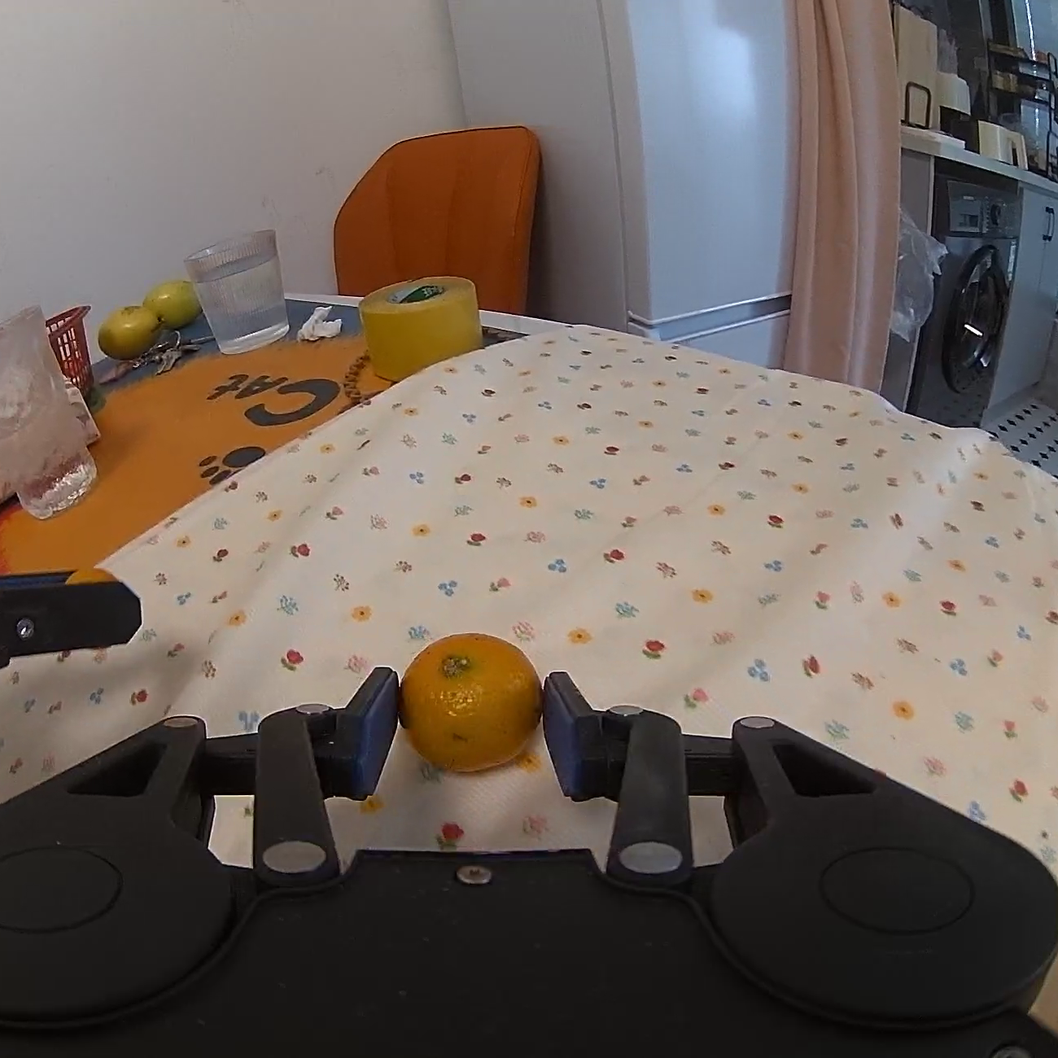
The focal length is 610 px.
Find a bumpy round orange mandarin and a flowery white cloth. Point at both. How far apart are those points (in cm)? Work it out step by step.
Bumpy round orange mandarin: pixel (471, 702), depth ≈ 13.2 cm
Flowery white cloth: pixel (618, 522), depth ≈ 24.6 cm
Gap across the image ≈ 7.4 cm
Depth gap = 24.6 - 13.2 = 11.4 cm
Straight-line distance = sqrt(gap across the image^2 + depth gap^2) = sqrt(7.4^2 + 11.4^2) = 13.6 cm
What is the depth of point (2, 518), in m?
0.347
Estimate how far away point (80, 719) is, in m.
0.194
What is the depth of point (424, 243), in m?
0.987
